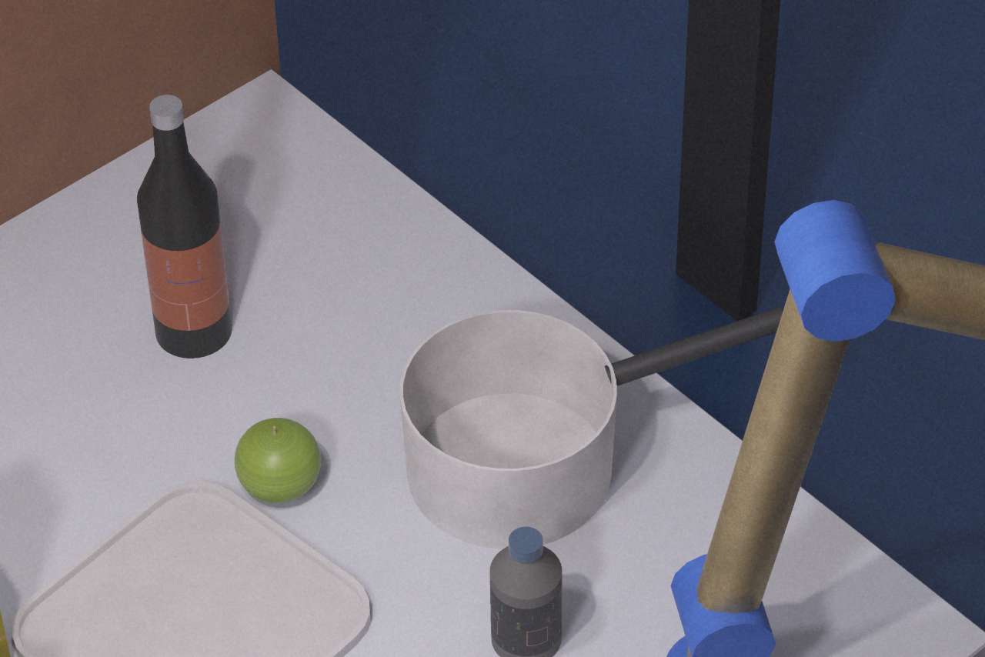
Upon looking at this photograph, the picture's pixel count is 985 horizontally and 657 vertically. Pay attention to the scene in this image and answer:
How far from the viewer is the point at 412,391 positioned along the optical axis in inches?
109.22

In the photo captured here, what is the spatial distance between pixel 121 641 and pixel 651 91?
2.00m

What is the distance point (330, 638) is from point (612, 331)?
1524mm

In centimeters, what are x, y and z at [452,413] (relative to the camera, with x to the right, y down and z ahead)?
(-3.9, 8.2, 285.2)

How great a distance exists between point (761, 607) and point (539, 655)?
22.7cm

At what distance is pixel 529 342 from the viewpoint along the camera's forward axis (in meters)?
2.82

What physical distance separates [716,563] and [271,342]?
631 mm

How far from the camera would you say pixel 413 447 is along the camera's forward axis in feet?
8.90

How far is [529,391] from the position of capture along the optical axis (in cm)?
286.4

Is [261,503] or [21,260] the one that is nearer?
[261,503]

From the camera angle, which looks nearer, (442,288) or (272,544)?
(272,544)

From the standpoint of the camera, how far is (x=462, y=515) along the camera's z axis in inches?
107.06

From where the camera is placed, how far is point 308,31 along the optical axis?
15.019ft

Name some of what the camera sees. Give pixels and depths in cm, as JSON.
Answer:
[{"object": "pot", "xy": [524, 419], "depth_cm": 284.6}, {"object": "tray", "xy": [195, 588], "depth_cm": 271.0}]

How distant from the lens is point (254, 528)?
2759 millimetres

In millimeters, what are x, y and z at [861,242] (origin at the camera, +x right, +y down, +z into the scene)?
(278, -65, 2233)

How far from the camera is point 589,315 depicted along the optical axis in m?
4.16

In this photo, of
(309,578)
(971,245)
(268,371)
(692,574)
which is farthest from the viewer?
(971,245)
